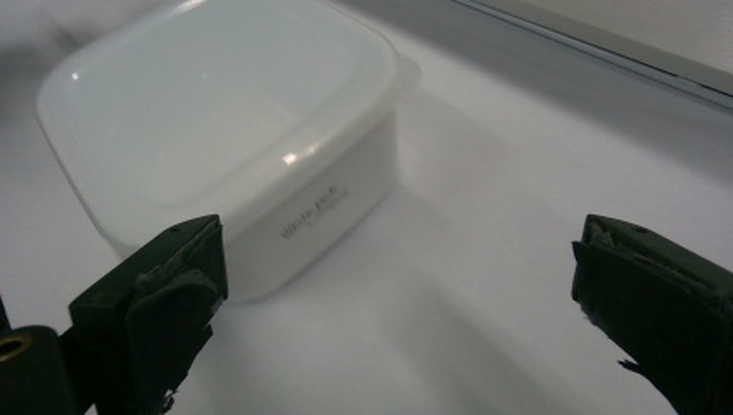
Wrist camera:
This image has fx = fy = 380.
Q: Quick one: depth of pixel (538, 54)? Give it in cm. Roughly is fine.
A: Around 21 centimetres
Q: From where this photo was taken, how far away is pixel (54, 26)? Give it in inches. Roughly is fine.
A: Around 12 inches
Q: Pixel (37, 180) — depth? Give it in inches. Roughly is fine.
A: Around 9 inches
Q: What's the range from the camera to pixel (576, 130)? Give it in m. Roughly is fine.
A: Around 0.18 metres
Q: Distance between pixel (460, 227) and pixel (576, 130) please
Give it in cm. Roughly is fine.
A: Around 8 centimetres
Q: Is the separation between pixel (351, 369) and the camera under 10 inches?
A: Yep
